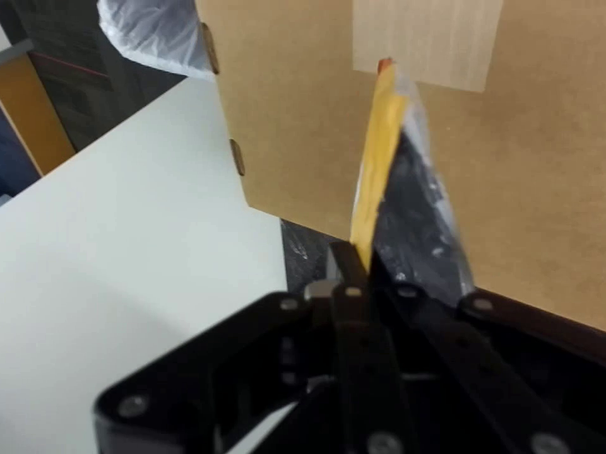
Question: Camera distance of pixel 231,337?
Answer: The photo places pixel 231,337 at a depth of 10.5 cm.

Question: Give the 3D distance separating pixel 187,79 and pixel 47,306.
Answer: Straight-line distance, pixel 187,79 to pixel 47,306: 73.9 cm.

Question: Camera-to-pixel 47,306 range?
Answer: Pixel 47,306 is at a depth of 70.2 cm.

